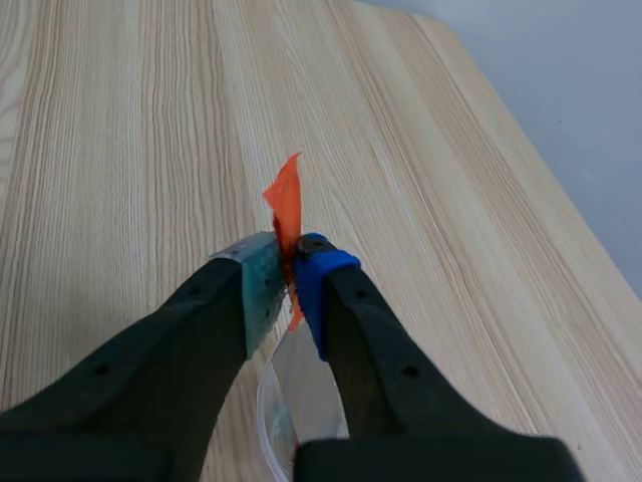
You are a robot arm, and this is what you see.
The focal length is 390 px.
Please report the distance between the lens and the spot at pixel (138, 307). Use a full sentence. The range from the camera to the spot at pixel (138, 307) is 0.251 meters.
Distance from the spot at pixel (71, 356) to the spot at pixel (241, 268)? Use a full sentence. As the crow flies, the spot at pixel (241, 268) to the spot at pixel (71, 356) is 0.186 meters.
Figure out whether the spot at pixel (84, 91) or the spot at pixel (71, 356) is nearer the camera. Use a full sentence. Between the spot at pixel (84, 91) and the spot at pixel (71, 356), the nearer to the camera turns out to be the spot at pixel (71, 356).
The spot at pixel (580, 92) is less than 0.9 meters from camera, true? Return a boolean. true
